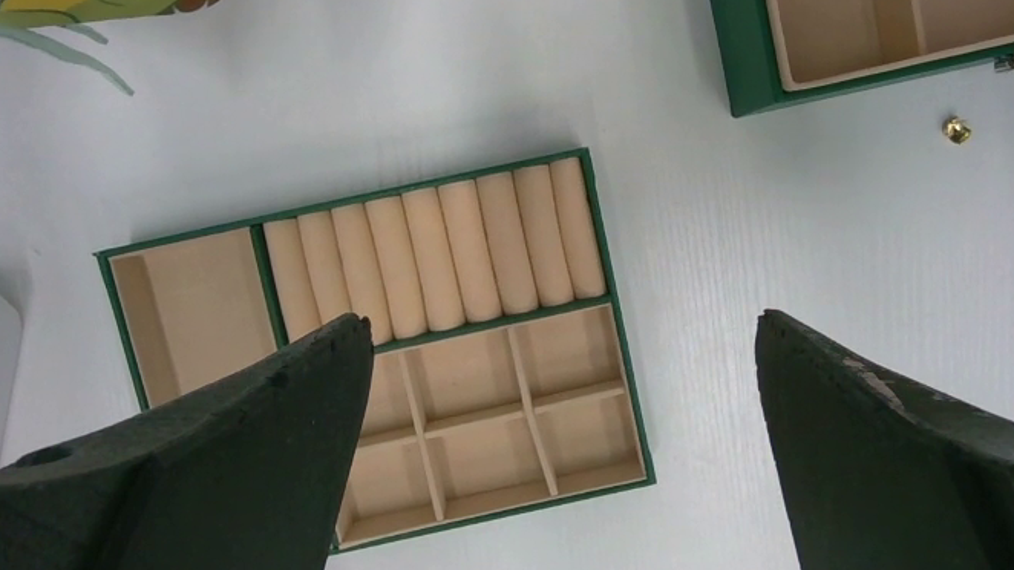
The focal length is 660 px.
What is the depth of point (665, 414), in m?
0.32
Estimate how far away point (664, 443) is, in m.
0.32
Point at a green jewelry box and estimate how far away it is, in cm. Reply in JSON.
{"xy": [461, 258], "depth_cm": 29.0}
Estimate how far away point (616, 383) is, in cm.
30.5
